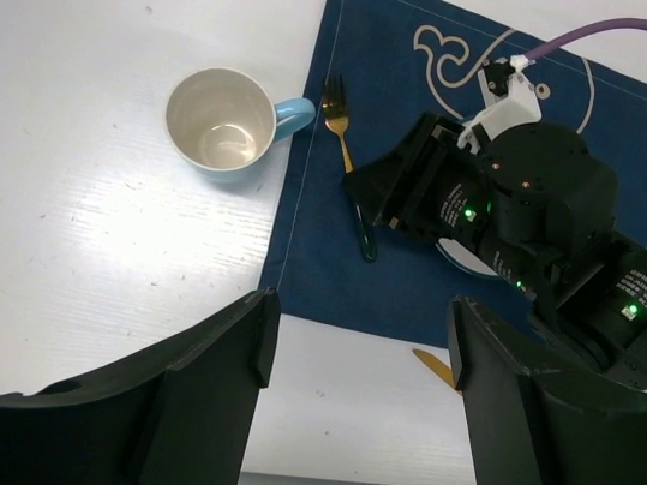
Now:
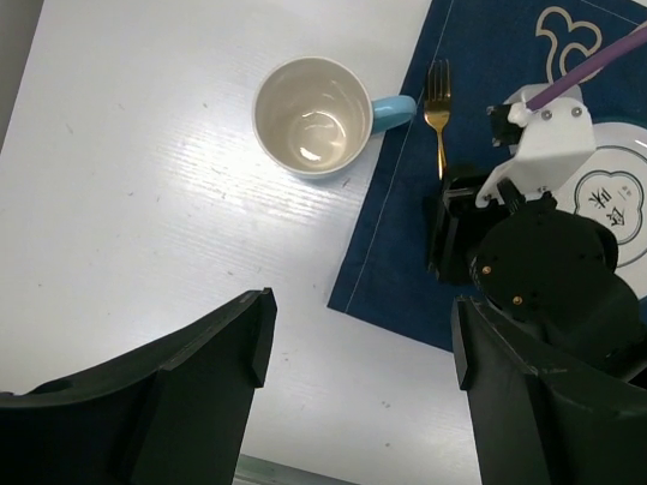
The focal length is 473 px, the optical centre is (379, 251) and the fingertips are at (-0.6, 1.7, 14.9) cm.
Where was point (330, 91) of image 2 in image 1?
[236, 101]
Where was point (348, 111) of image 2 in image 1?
[254, 118]
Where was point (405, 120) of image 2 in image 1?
[309, 122]
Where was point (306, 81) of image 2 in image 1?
[214, 91]
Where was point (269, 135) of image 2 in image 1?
[181, 142]
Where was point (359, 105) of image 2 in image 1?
[264, 110]
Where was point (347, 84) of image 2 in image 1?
[252, 93]
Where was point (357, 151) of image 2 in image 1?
[265, 148]
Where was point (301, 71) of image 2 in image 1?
[207, 81]
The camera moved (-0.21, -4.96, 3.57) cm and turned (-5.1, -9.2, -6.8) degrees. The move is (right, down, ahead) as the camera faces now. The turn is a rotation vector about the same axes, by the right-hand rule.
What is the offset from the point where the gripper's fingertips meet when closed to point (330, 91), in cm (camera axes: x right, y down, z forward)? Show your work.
Match in image 1: (236, 101)
Lens distortion: small
Without the rotation = (236, 101) rotated by (5.1, 9.2, 6.8) degrees = (333, 47)
Shift in y = 47 - 91 = -44 px
Pixels from centre = 47 - 251 = -204 px
Depth = (focal length × move down - pixels from centre × move ahead) / shift = (473 × (-4.96) - (-204) × 3.57) / (-44) = (-2346.08 - (-728.28)) / (-44) = -1617.8 / (-44) = 36.8 cm
Right of the camera = (x - centre x) × depth / focal length = (330 - 379) × 36.8 / 473 = -3.8 cm
Down from the camera = (y - centre y) × depth / focal length = (91 - 251) × 36.8 / 473 = -12.4 cm
From the fingertips = (right, down, depth) - fingertips = (-3.8, -12.4, 36.8) - (-0.6, 1.7, 14.9) = (-3.2, -14.1, 21.9) cm
Between the fingers? no
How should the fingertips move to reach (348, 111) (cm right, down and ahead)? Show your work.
Match in image 1: (254, 118)
Lens distortion: small
Without the rotation = (254, 118) rotated by (5.1, 9.2, 6.8) degrees = (349, 66)
Shift in y = 66 - 111 = -45 px
Pixels from centre = 66 - 251 = -185 px
Depth = (focal length × move down - pixels from centre × move ahead) / shift = (473 × (-4.96) - (-185) × 3.57) / (-45) = (-2346.08 - (-660.45)) / (-45) = -1685.63 / (-45) = 37.5 cm
Right of the camera = (x - centre x) × depth / focal length = (348 - 379) × 37.5 / 473 = -2.5 cm
Down from the camera = (y - centre y) × depth / focal length = (111 - 251) × 37.5 / 473 = -11.1 cm
From the fingertips = (right, down, depth) - fingertips = (-2.5, -11.1, 37.5) - (-0.6, 1.7, 14.9) = (-1.9, -12.8, 22.6) cm
Between the fingers? no
